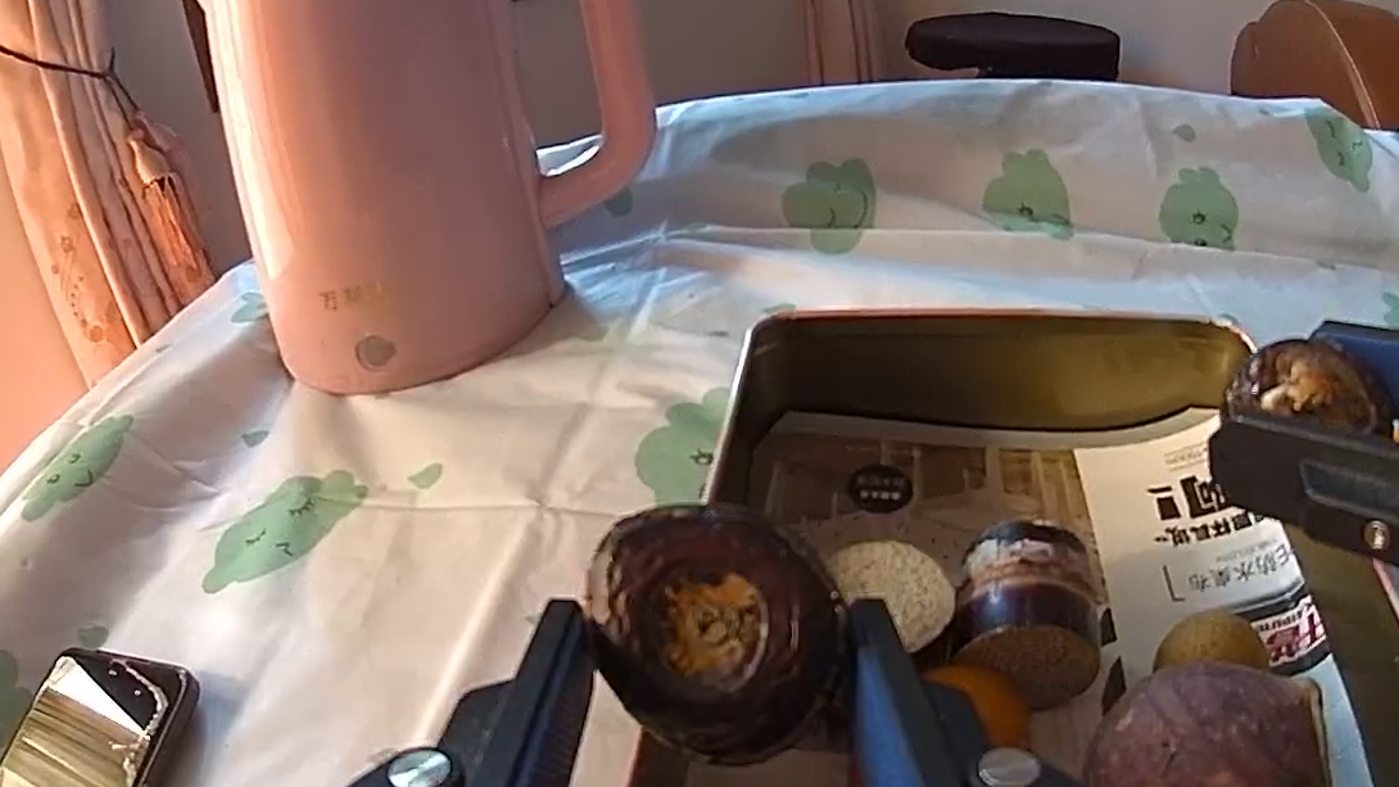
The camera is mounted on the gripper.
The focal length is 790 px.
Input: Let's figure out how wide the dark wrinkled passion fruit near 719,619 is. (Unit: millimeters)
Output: 36 mm
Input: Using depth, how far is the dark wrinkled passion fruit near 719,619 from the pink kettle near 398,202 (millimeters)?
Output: 237 mm
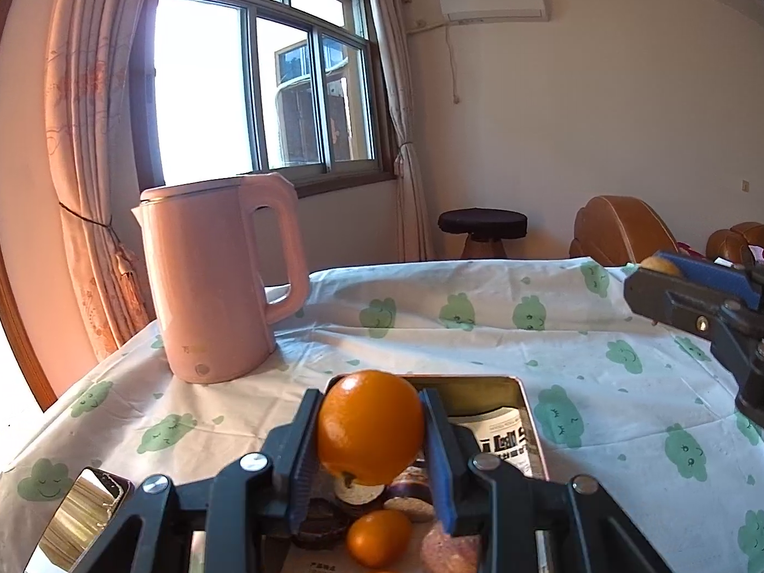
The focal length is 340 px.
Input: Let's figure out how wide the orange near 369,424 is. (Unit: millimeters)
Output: 33 mm
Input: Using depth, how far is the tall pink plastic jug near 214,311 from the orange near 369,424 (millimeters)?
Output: 280 mm
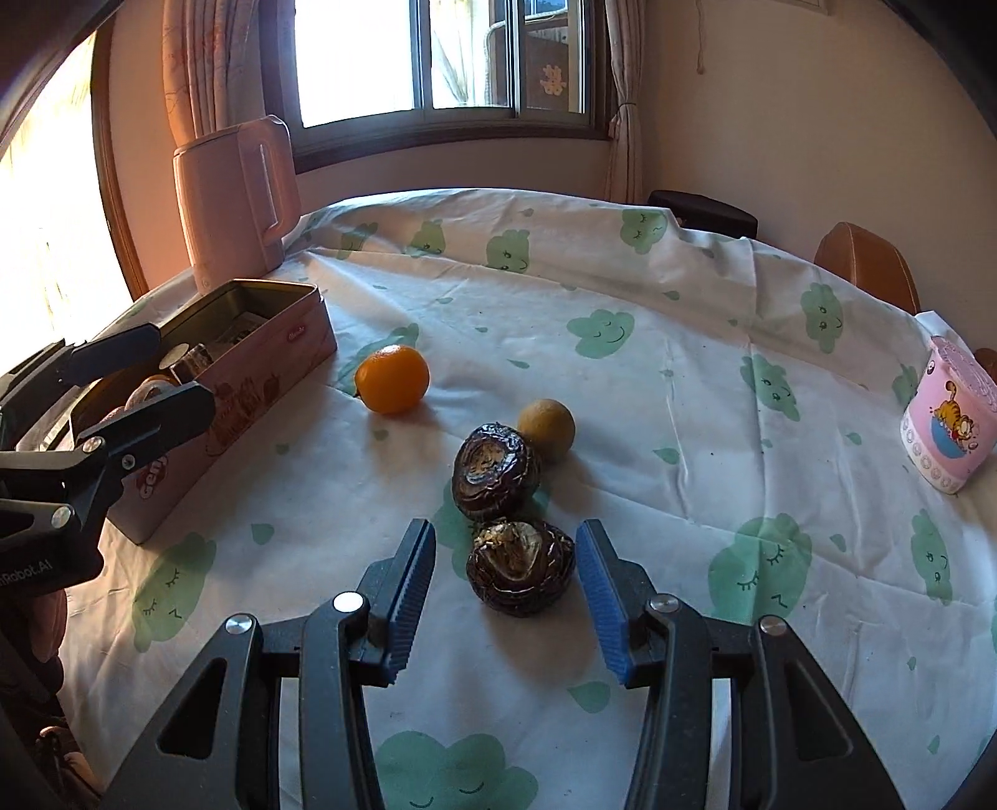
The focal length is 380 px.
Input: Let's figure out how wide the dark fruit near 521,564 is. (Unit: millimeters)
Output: 34 mm
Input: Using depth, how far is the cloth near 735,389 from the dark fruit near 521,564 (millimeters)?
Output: 177 mm
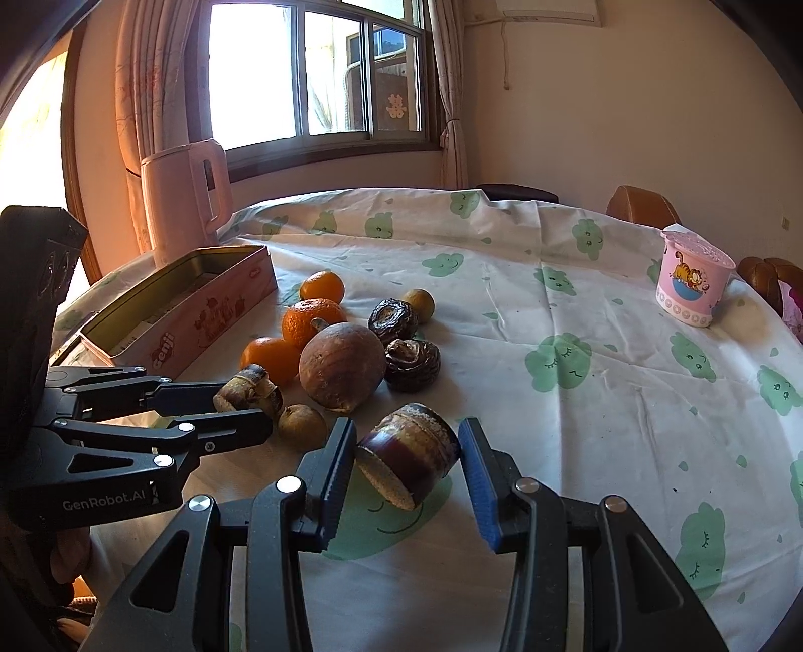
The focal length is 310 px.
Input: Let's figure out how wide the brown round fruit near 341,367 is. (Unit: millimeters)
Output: 42 mm
